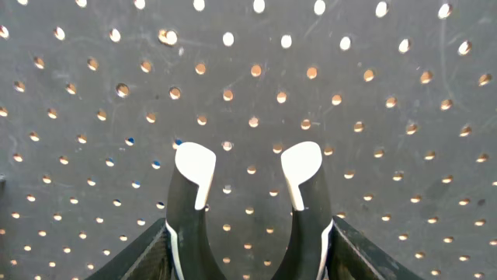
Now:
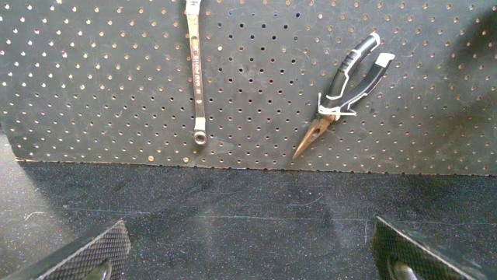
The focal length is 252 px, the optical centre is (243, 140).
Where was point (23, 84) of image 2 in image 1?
out of view
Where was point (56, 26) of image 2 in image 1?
out of view
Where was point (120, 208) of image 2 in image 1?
out of view
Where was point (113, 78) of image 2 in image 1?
out of view
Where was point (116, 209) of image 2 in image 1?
out of view
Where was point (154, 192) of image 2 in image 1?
out of view
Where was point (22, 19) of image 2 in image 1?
out of view
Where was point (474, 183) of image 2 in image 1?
out of view
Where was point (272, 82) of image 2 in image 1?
out of view
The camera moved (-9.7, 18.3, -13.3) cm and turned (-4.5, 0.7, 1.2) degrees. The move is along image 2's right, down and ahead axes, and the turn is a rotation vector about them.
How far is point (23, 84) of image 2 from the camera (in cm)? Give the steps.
Same point in image 1: out of view, so can't triangulate
Depth ≈ 33.5 cm
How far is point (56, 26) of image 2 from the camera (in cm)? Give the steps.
Same point in image 1: out of view, so can't triangulate
Depth ≈ 30.3 cm
